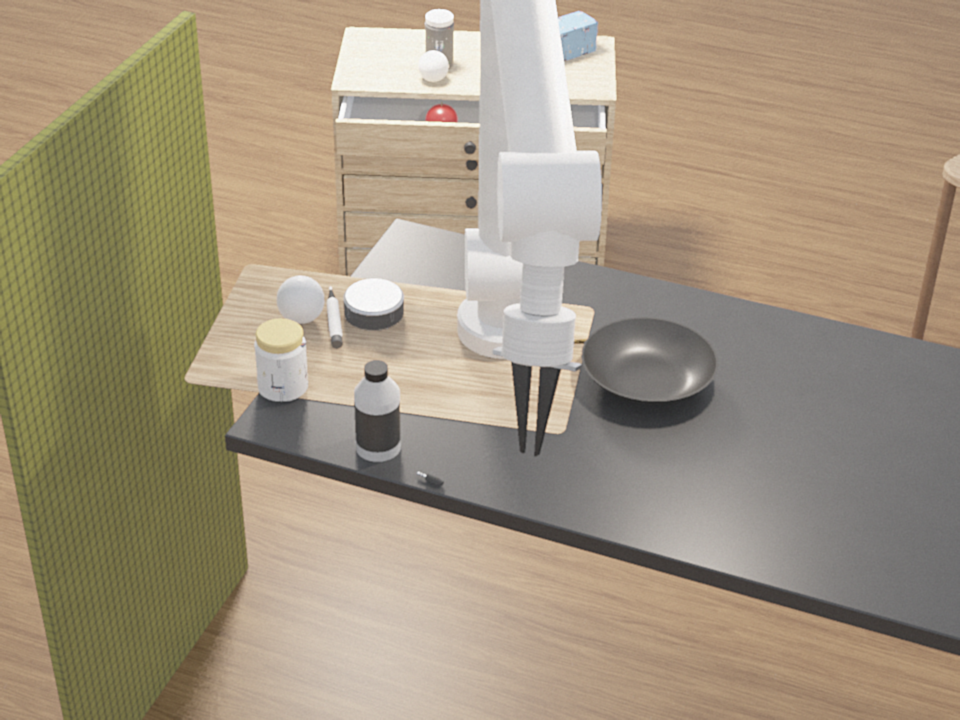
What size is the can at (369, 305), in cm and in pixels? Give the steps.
Physical size: about 8.2 cm
Endpoints: (344, 305), (403, 305)
Apparent size = 403 - 344 = 59 px
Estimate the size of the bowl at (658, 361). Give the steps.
Physical size: about 18.2 cm
Endpoints: (582, 361), (717, 361)
Apparent size = 717 - 582 = 135 px
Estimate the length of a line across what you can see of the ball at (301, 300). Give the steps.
Physical size: about 6.3 cm
Endpoints: (277, 300), (323, 300)
Apparent size = 323 - 277 = 46 px
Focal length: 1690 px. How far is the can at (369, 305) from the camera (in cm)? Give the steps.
Distance from the camera = focal length * physical size / apparent size = 1690 * 8.2 / 59 = 234.9 cm
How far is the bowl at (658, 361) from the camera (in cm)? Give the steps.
Distance from the camera = focal length * physical size / apparent size = 1690 * 18.2 / 135 = 227.8 cm
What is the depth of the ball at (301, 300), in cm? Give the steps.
Distance from the camera = focal length * physical size / apparent size = 1690 * 6.3 / 46 = 231.5 cm
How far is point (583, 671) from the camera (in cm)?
305.1
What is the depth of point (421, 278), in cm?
247.5
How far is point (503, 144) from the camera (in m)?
2.17
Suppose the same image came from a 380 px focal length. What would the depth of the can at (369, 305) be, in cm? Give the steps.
Distance from the camera = focal length * physical size / apparent size = 380 * 8.2 / 59 = 52.8 cm
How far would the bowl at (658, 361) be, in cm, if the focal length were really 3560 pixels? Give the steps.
Distance from the camera = focal length * physical size / apparent size = 3560 * 18.2 / 135 = 479.9 cm
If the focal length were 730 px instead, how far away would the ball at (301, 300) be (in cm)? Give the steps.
Distance from the camera = focal length * physical size / apparent size = 730 * 6.3 / 46 = 100.0 cm
